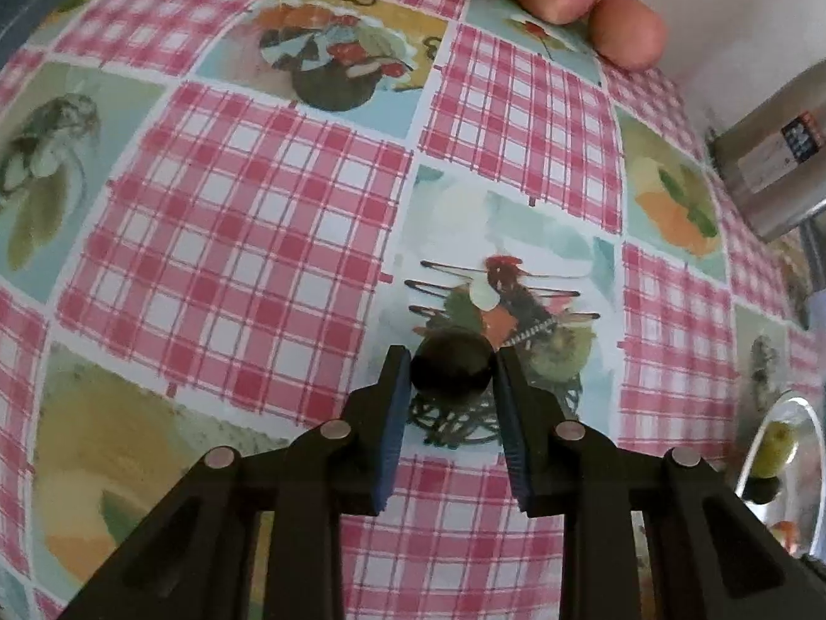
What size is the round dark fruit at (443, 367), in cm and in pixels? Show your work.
True size ≈ 2.5 cm
Opposite edges: (411, 366), (491, 370)
Apparent size = √((491 − 411)² + (370 − 366)²) = 80 px
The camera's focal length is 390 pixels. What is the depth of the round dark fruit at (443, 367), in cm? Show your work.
Distance = focal length × true size / apparent size = 390 × 2.5 / 80 = 12.2 cm
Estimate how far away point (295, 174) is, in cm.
15.0
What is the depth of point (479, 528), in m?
0.122
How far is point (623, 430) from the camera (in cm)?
16.1
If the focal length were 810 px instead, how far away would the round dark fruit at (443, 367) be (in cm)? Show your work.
Distance = focal length × true size / apparent size = 810 × 2.5 / 80 = 25.3 cm
